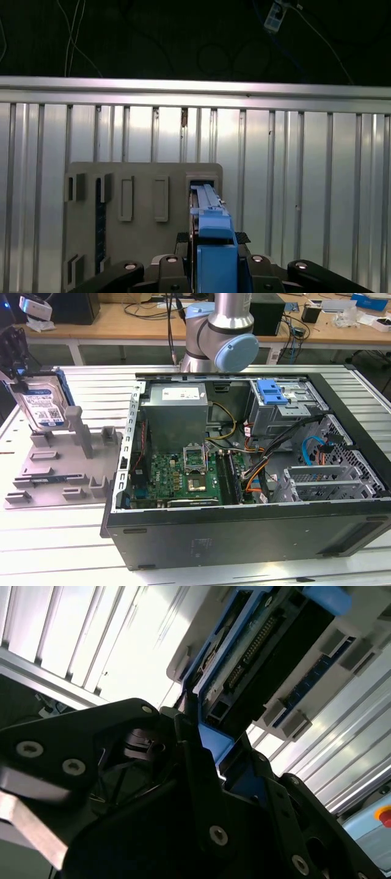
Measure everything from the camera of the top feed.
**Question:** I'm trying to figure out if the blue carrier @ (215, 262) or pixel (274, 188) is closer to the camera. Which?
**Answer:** the blue carrier @ (215, 262)

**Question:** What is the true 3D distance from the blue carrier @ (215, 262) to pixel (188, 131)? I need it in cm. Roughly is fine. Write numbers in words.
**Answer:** twenty-two centimetres

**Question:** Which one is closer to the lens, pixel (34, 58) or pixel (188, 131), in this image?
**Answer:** pixel (188, 131)

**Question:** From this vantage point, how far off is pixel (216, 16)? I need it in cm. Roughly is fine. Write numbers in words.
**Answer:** one hundred sixteen centimetres

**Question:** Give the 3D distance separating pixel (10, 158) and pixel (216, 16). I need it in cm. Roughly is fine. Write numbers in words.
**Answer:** one hundred twelve centimetres

